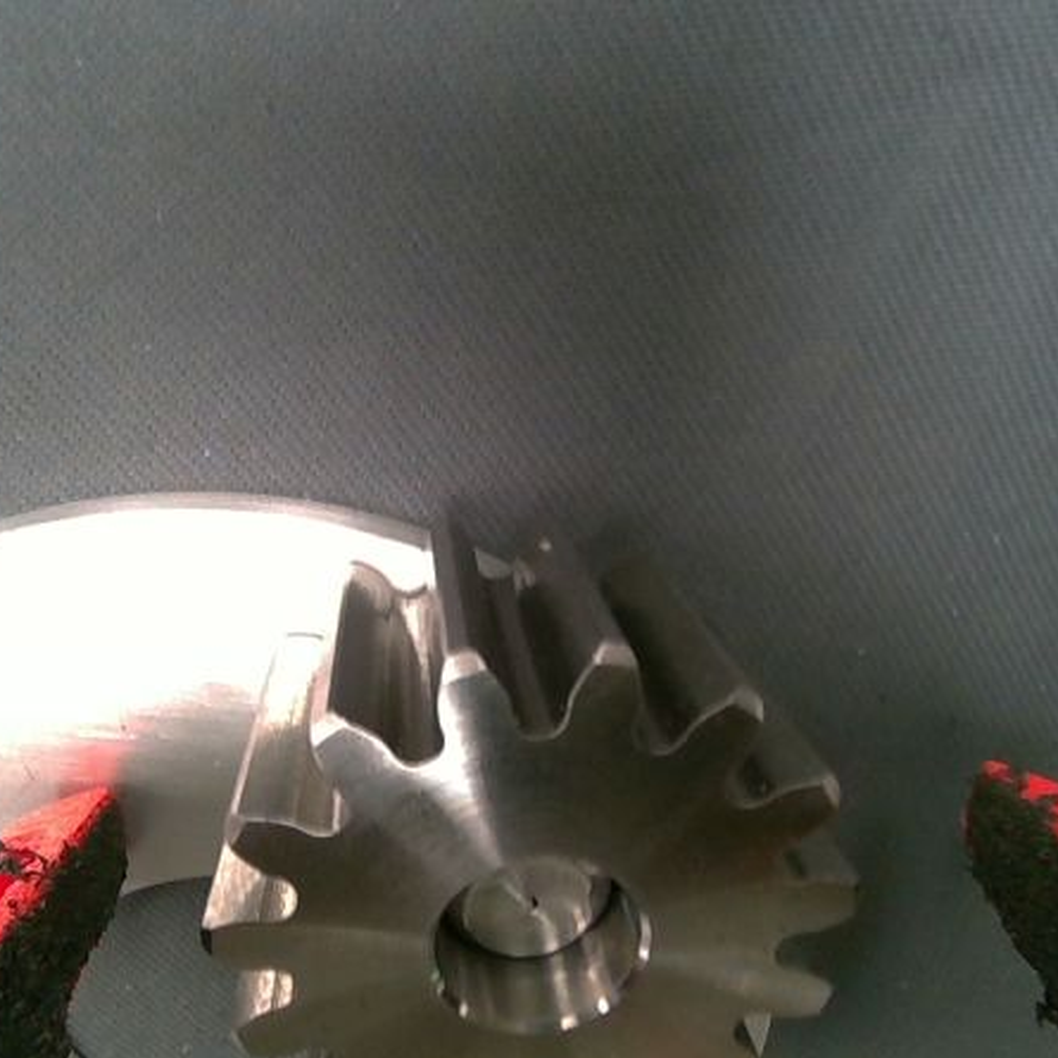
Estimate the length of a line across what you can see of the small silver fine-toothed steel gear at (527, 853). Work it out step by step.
Physical size: about 4.9 cm
Edges: (240, 782), (823, 928)
Size in the image = sqrt((823 - 240)^2 + (928 - 782)^2) = 601 px
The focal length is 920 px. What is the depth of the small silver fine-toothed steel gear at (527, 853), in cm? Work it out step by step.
Distance from the camera = focal length * physical size / size in the image = 920 * 4.9 / 601 = 7.5 cm
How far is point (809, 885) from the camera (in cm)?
7.4
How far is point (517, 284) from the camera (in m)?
0.092
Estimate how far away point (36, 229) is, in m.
0.086
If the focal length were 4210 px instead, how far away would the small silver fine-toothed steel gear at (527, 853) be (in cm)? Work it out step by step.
Distance from the camera = focal length * physical size / size in the image = 4210 * 4.9 / 601 = 34.3 cm
